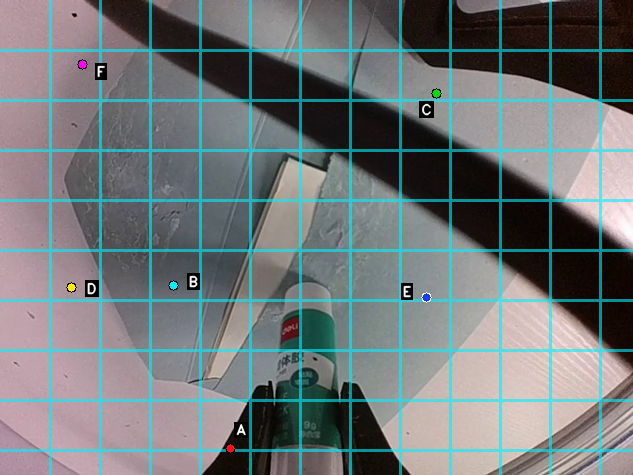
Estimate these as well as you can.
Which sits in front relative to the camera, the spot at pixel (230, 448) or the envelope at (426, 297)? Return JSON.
{"answer": "spot at pixel (230, 448)"}

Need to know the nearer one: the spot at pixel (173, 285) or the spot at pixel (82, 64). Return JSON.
{"answer": "spot at pixel (82, 64)"}

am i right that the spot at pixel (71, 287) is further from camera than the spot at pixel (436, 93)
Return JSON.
{"answer": true}

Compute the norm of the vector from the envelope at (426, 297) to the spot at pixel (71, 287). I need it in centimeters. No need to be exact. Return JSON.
{"answer_cm": 17}

